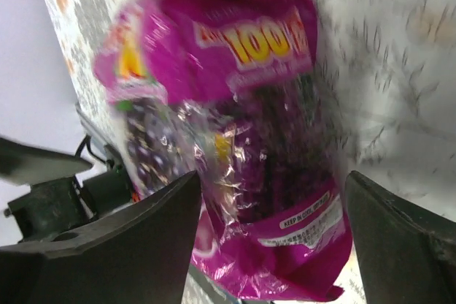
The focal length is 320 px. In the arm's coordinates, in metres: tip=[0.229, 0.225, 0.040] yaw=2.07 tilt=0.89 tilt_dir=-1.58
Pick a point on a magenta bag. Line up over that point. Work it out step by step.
Magenta bag: pixel (204, 61)
Going straight down, the gripper lands at: (273, 176)
Error right in the image: about -0.010 m
Error up in the image: about 0.057 m
Image right, in the arm's axes = (cos(yaw), sin(yaw)) = (cos(2.07), sin(2.07)) = (-0.479, 0.878)
Image up, in the arm's axes = (-sin(yaw), cos(yaw)) = (-0.878, -0.479)
Move = error right * image right + error up * image up = -0.010 * (-0.479, 0.878) + 0.057 * (-0.878, -0.479) = (-0.045, -0.036) m
Target = tip + move = (0.229, 0.225) + (-0.045, -0.036) = (0.184, 0.189) m
Distance to move = sqrt((-0.045)^2 + (-0.036)^2) = 0.058 m
Lined up to begin with (within 0.02 m)? 0.058 >= 0.02, so no
